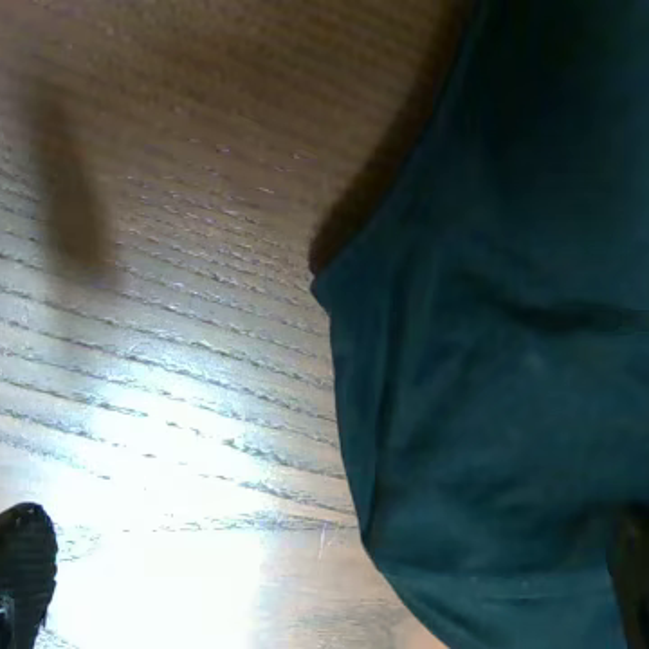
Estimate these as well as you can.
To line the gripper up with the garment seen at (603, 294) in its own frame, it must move 0.8 centimetres up.
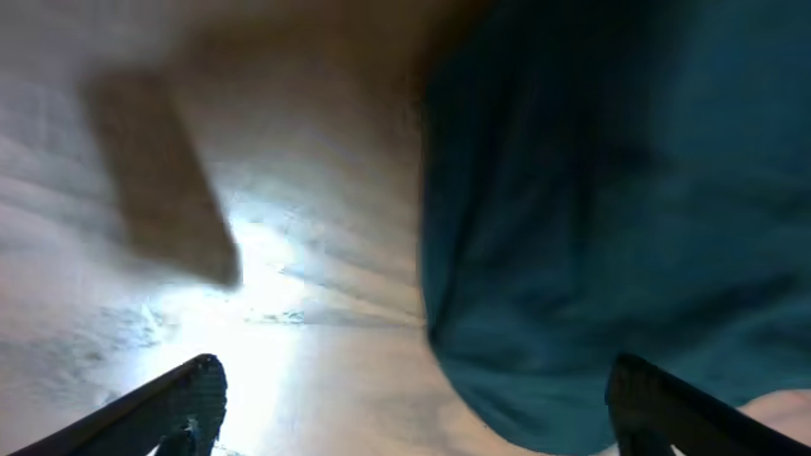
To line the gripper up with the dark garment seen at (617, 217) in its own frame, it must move 1.5 centimetres up.
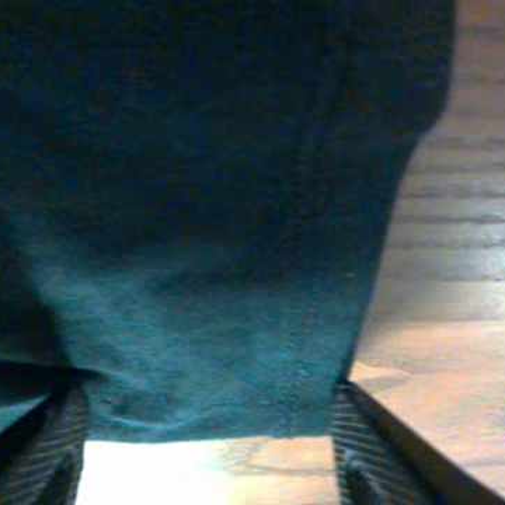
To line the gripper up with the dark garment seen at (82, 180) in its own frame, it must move 5.2 centimetres up.
